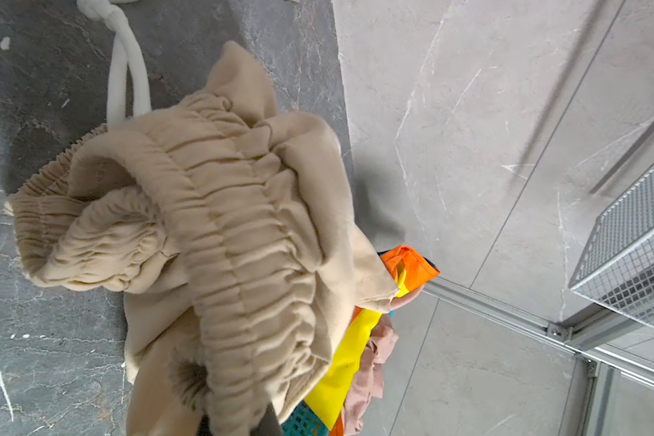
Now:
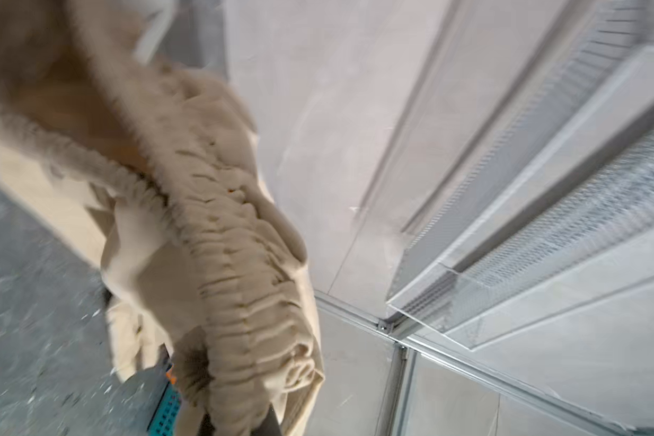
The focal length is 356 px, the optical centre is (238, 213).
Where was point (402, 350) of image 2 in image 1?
[588, 365]
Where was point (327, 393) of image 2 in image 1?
[473, 411]
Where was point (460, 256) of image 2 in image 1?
out of view
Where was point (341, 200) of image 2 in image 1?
[490, 156]
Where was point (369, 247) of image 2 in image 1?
[534, 220]
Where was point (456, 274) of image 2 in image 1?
out of view
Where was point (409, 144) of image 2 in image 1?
[609, 49]
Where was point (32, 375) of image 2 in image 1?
[120, 337]
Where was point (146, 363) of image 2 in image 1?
hidden
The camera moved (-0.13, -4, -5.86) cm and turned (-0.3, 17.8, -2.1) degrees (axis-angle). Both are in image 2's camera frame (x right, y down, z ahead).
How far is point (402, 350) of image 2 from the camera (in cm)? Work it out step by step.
Same point in image 1: (588, 365)
Lens distortion: small, but non-square pixels can throw off triangulation
Depth by eye ≈ 92.3 cm
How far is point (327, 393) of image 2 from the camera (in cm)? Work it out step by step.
Same point in image 1: (473, 411)
Lens distortion: small, but non-square pixels can throw off triangulation
Depth by eye ≈ 89.8 cm
